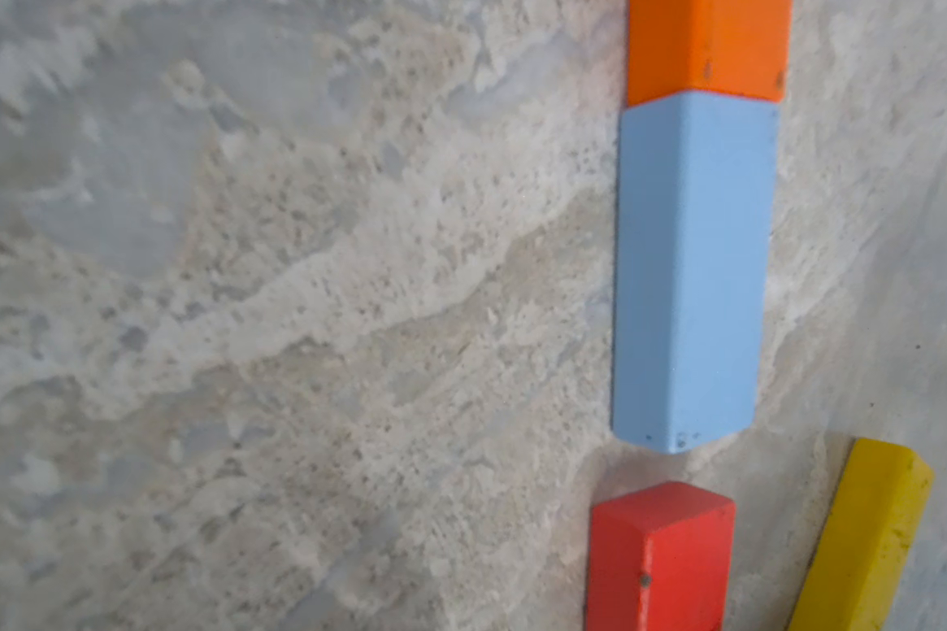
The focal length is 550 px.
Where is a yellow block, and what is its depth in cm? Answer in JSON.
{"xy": [885, 484], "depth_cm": 16.8}
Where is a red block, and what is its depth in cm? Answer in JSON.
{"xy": [662, 531], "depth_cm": 10.7}
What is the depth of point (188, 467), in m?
0.074
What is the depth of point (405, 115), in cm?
8.1
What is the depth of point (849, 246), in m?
0.156
